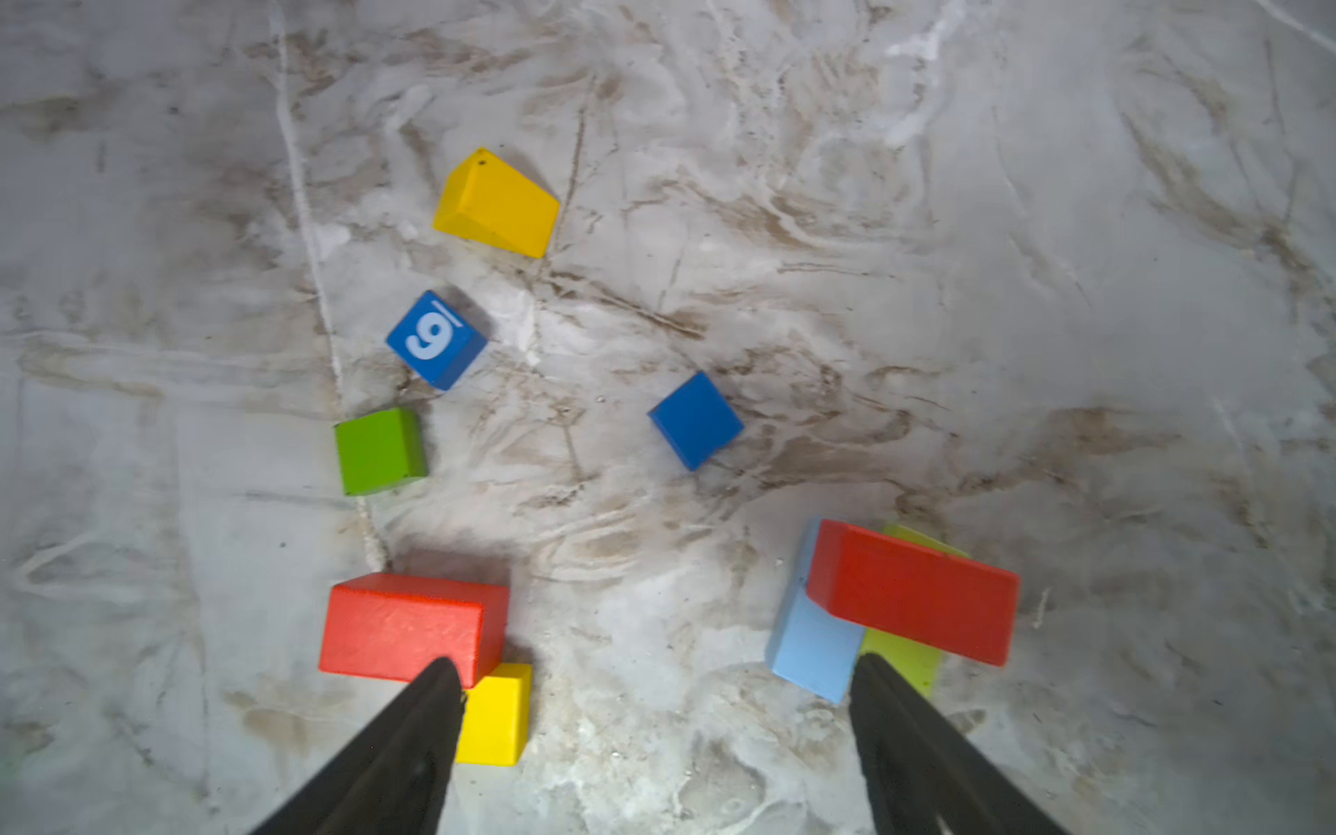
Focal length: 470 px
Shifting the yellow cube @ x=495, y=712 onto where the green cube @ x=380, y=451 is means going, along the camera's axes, 2 inches left, 4 inches up and 1 inch forward.
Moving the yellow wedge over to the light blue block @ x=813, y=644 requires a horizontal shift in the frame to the right.
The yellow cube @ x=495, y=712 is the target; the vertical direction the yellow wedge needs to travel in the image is down.
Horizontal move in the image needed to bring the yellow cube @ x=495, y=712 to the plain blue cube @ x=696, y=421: right.
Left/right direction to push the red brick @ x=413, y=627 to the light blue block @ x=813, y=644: right.
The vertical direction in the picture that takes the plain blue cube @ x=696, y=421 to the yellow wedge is up.
